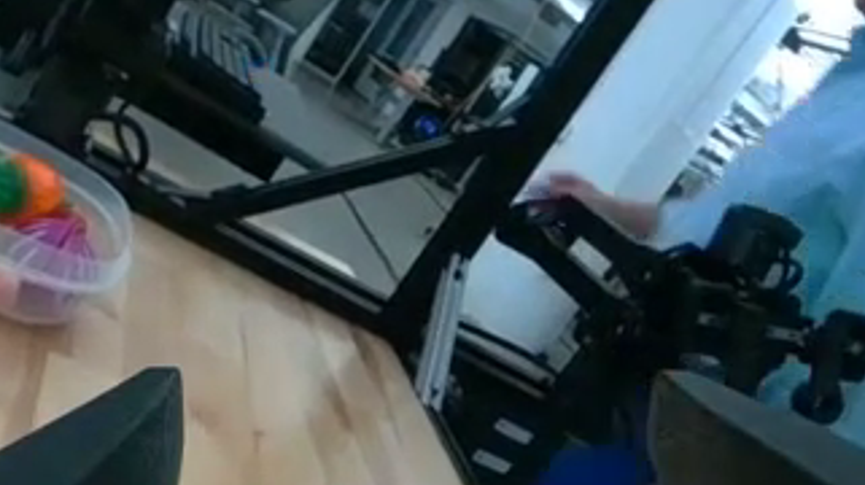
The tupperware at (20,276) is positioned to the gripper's left.
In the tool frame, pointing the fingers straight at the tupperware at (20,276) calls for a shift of 18.2 centimeters to the left and 11.3 centimeters down.
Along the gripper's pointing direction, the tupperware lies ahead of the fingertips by 33.2 centimeters.
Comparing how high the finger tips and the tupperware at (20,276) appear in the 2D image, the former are lower.
